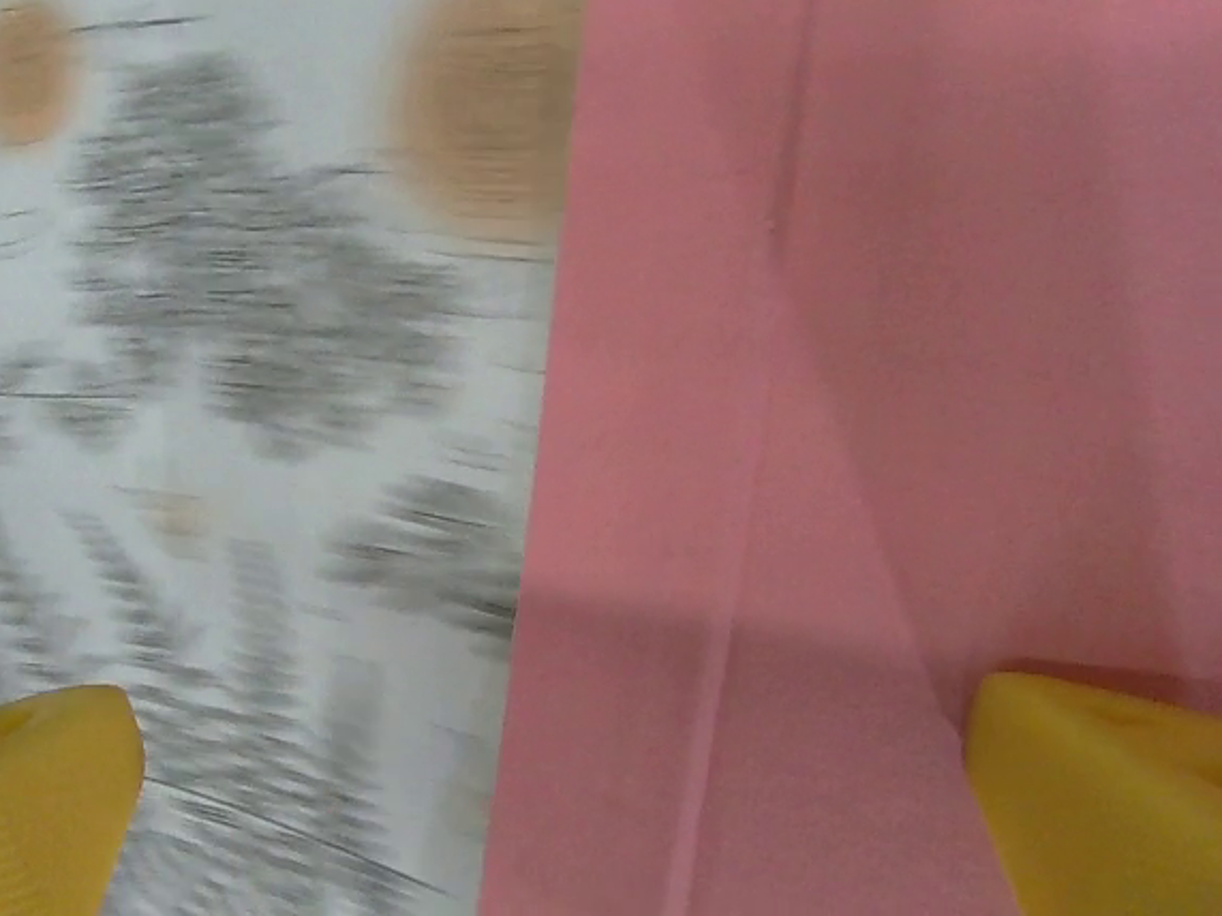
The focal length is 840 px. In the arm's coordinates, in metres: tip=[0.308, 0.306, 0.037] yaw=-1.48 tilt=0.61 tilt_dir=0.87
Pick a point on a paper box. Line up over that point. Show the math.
Paper box: at (878, 315)
Spot straight below the gripper: (615, 667)
Error right in the image ≈ 0.032 m
Error up in the image ≈ 0.044 m
Image right, in the arm's axes = (cos(yaw), sin(yaw)) = (cos(-1.48), sin(-1.48)) = (0.091, -0.996)
Image up, in the arm's axes = (-sin(yaw), cos(yaw)) = (0.996, 0.091)
Move = error right × image right + error up × image up = 0.032 × (0.091, -0.996) + 0.044 × (0.996, 0.091) = (0.047, -0.028) m
Goal = tip + move = (0.308, 0.306) + (0.047, -0.028) = (0.355, 0.278) m
Length of the move = √(0.047² + (-0.028)²) = 0.055 m
Lined up before the move (within 0.02 m)? 0.055 ≥ 0.02, so no
